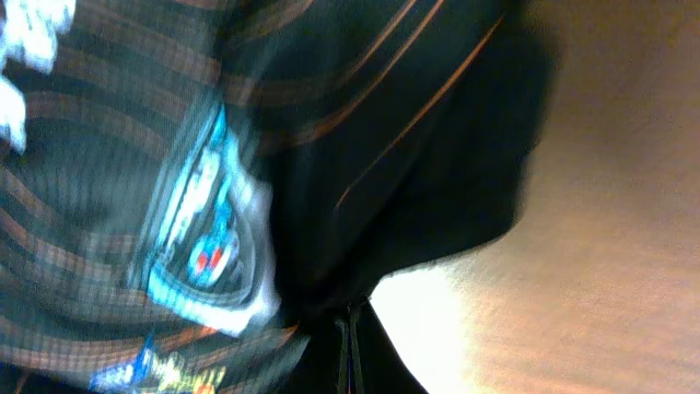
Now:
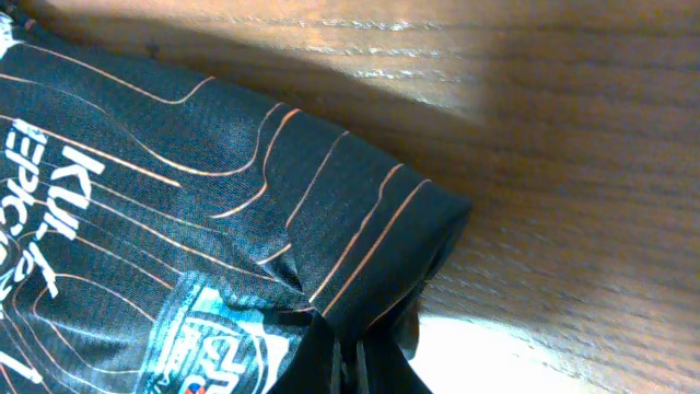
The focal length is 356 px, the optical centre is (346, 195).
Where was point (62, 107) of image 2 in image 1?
out of view
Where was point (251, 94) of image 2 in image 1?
out of view
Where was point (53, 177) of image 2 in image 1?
out of view
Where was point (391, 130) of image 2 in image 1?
out of view
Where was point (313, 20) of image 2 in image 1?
out of view
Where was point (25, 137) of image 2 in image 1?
out of view
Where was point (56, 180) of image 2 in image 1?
out of view
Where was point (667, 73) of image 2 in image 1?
out of view
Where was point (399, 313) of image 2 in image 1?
on the gripper
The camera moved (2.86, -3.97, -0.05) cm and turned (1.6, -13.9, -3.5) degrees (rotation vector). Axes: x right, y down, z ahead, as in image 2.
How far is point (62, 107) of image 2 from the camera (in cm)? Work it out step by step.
Match in image 1: out of view, so can't triangulate
Depth by eye: about 11.5 cm
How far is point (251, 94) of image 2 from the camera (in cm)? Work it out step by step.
Match in image 1: out of view, so can't triangulate
Depth by eye: about 9.1 cm
